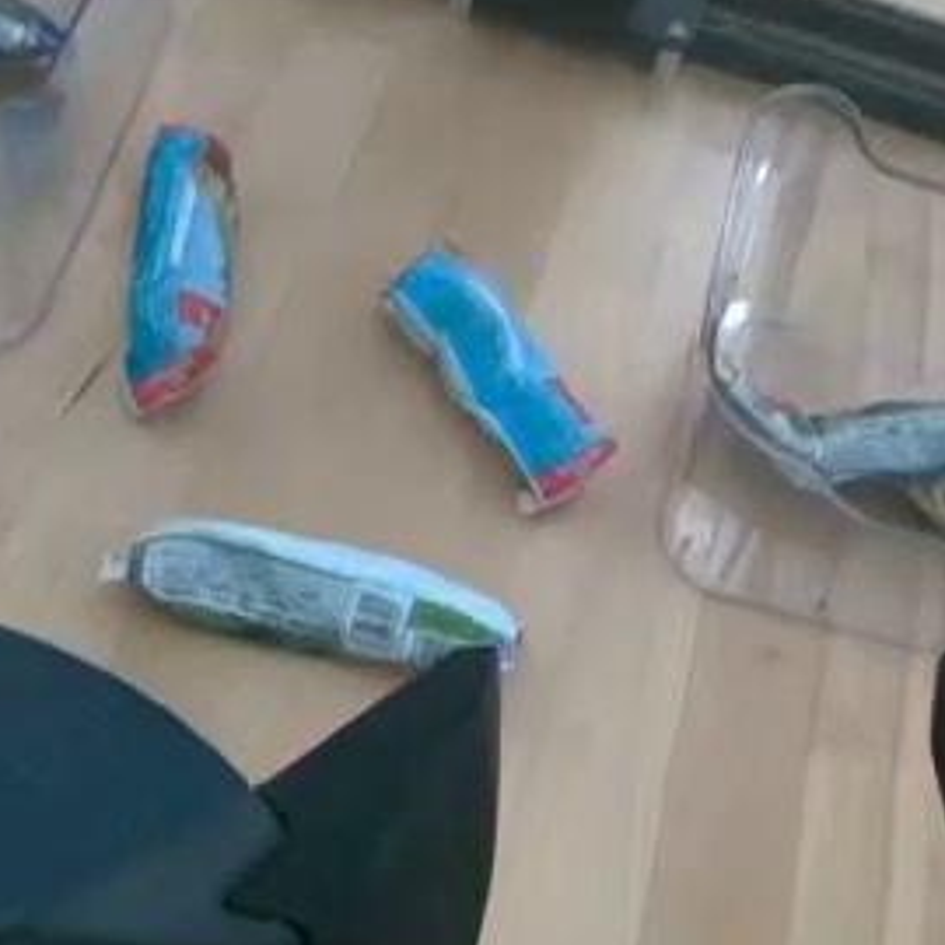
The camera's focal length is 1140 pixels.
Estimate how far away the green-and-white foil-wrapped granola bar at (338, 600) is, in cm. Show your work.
Physical size ≈ 13.2 cm
Endpoints: (112, 553), (517, 638)
Size in the image = √((517 - 112)² + (638 - 553)²) = 414 px
Distance = focal length × physical size / size in the image = 1140 × 13.2 / 414 = 36.3 cm
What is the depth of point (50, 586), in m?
0.372
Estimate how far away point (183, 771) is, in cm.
34.7
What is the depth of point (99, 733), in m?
0.348
